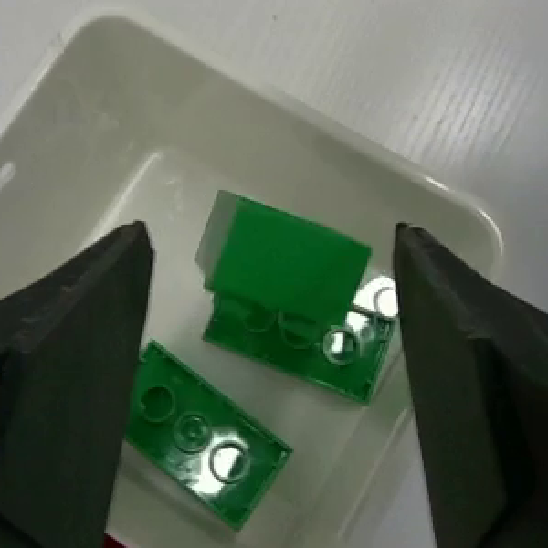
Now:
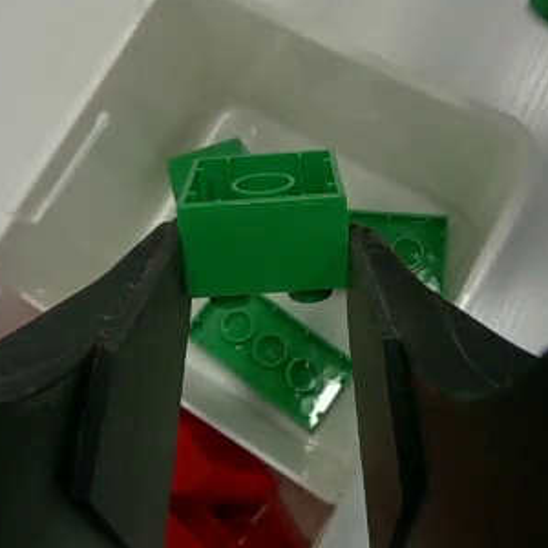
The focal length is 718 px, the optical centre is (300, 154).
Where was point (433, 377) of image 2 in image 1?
on the gripper
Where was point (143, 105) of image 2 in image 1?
[56, 151]
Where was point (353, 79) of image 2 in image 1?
[302, 140]
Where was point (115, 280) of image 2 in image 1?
on the gripper
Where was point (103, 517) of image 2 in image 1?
on the gripper
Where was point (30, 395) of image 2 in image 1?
on the gripper
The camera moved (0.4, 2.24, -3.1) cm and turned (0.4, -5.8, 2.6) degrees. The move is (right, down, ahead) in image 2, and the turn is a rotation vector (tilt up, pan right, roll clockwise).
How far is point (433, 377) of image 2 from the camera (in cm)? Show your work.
Match in image 1: it moves with the camera, so can't triangulate
Depth ≈ 7.0 cm
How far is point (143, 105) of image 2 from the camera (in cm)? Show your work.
Match in image 1: (56, 151)
Lens distortion: small
With the camera's turn undone = (56, 151) rotated by (-0.4, 5.8, -2.6) degrees = (135, 165)
Disparity in y = 165 - 105 = 60 px
Pixels from centre = 165 - 154 = 11 px
Depth = (focal length * move down - pixels from centre * move ahead) / disparity = (718 * 2.24 - 11 * (-3.1)) / 60 = (1608.32 - (-34.1)) / 60 = 1642.42 / 60 = 27.4 cm
